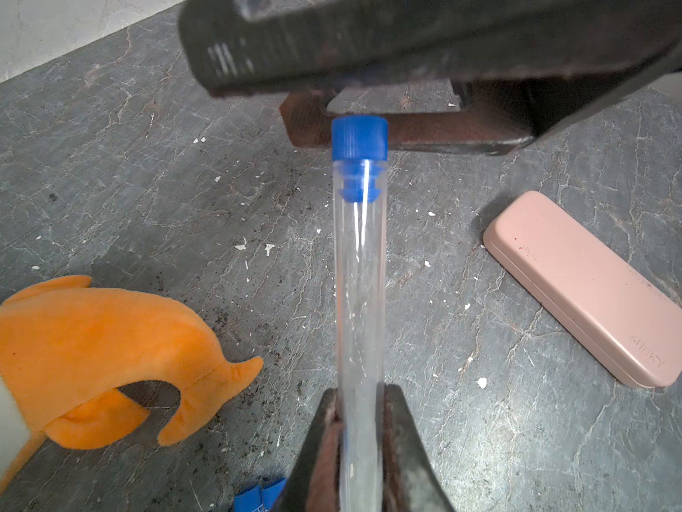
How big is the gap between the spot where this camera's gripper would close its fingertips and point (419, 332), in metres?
0.148

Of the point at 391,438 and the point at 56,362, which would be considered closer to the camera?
the point at 391,438

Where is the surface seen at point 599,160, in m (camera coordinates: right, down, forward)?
(0.299, -0.103, 0.303)

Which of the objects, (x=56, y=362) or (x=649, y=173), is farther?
(x=649, y=173)

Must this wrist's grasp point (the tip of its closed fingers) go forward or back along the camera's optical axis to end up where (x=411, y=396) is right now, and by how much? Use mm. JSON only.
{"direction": "forward", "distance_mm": 118}

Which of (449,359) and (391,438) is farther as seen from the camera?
(449,359)

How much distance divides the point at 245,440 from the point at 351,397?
0.534 feet

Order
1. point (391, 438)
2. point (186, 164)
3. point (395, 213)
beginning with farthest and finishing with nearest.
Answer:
point (186, 164), point (395, 213), point (391, 438)

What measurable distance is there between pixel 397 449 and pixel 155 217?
28.5 cm

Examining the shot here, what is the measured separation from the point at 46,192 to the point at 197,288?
17.4cm

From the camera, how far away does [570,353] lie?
225 mm

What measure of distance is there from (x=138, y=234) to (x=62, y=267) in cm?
5.9

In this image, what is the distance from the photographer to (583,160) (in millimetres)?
303

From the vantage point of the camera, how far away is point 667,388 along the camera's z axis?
213 mm

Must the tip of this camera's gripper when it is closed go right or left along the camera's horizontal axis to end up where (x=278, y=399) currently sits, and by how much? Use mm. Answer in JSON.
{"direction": "left", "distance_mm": 52}

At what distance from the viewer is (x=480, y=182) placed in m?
0.289

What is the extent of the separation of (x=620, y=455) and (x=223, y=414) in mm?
287

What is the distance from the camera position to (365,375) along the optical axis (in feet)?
0.271

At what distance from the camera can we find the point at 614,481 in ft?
0.631

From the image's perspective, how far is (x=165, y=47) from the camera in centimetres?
36.3

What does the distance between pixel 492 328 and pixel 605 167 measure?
240 mm

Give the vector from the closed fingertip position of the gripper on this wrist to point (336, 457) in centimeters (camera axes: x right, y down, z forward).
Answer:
(-0.8, -0.3, -2.9)

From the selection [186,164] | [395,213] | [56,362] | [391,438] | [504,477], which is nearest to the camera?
[391,438]

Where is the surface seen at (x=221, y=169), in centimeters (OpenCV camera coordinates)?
(-11.7, -8.1, 29.3)

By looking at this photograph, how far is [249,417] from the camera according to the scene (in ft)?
0.697

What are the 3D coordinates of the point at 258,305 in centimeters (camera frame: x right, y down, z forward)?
(-6.6, 3.7, 24.1)

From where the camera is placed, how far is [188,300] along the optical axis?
0.800 ft
